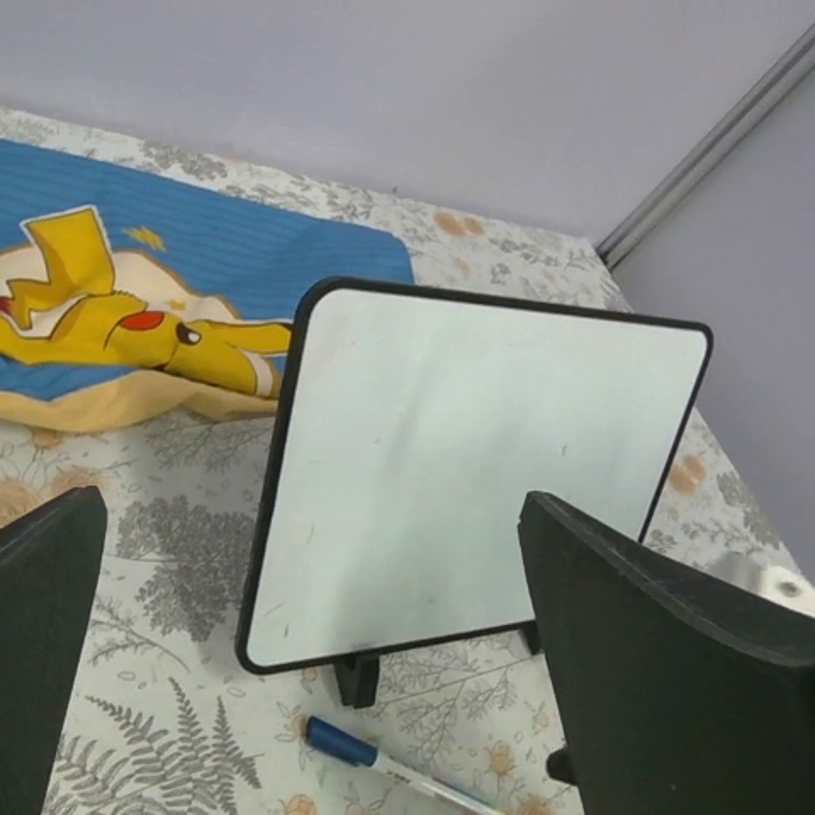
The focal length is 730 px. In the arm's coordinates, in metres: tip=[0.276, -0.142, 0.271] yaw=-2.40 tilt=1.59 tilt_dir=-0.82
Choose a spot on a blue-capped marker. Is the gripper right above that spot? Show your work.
Blue-capped marker: at (335, 742)
Spot straight below the gripper: (71, 803)
Gap right in the picture ≈ 0.128 m
Gap up in the picture ≈ 0.040 m
Picture right, in the arm's axes = (cos(yaw), sin(yaw)) = (cos(-2.40), sin(-2.40)) = (-0.737, -0.675)
Picture up, in the arm's axes = (-sin(yaw), cos(yaw)) = (0.675, -0.737)
Move = gap right × picture right + gap up × picture up = 0.128 × (-0.737, -0.675) + 0.040 × (0.675, -0.737) = (-0.067, -0.116) m
Target = tip + move = (0.276, -0.142) + (-0.067, -0.116) = (0.209, -0.258) m
Length of the move = √((-0.067)² + (-0.116)²) = 0.134 m
Lined up (within 0.02 m)? 0.134 ≥ 0.02, so no
